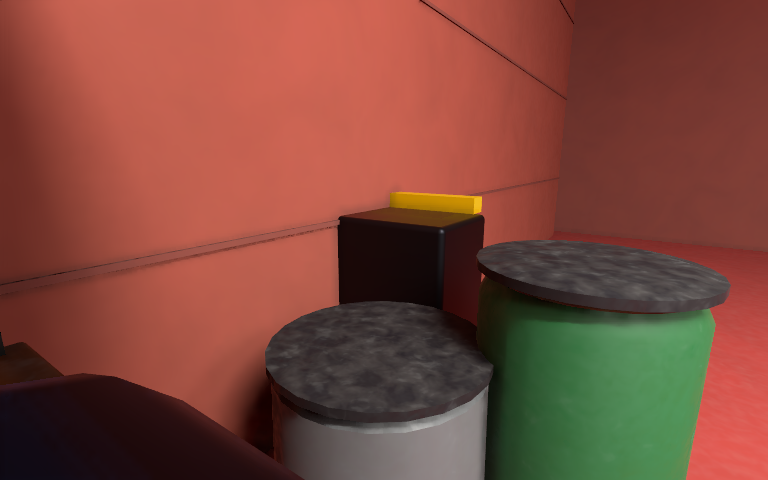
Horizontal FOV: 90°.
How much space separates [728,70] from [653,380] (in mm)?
4810

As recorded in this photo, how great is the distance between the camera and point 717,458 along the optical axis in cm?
121.8

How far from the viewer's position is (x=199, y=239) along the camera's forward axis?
3.168 feet

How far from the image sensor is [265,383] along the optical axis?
47.28 inches

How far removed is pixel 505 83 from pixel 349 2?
1.707 m

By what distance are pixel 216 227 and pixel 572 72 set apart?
495.8 cm

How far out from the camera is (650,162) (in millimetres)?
4366

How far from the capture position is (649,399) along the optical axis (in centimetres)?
67.2

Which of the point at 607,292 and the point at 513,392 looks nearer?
the point at 607,292

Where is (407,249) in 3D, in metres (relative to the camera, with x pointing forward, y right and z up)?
(1.240, 0.076, -0.031)

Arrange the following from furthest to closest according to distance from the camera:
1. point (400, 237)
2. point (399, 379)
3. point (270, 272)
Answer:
1. point (400, 237)
2. point (270, 272)
3. point (399, 379)

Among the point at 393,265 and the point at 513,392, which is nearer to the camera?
the point at 513,392

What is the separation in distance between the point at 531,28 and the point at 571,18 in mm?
1558

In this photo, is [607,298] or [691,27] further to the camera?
[691,27]

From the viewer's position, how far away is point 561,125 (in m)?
4.409

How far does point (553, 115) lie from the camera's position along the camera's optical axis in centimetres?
401.8

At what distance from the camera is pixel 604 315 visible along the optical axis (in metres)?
0.671

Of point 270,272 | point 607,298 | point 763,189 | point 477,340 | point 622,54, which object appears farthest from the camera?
point 622,54

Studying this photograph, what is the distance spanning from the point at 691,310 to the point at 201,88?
109.7 cm

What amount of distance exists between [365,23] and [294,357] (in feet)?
3.860

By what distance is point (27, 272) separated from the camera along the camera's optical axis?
70.1 centimetres

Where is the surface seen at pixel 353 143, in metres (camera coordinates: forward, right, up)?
(1.413, -0.112, 0.354)

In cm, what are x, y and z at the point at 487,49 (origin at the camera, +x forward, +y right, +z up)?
(235.0, 63.1, 116.1)
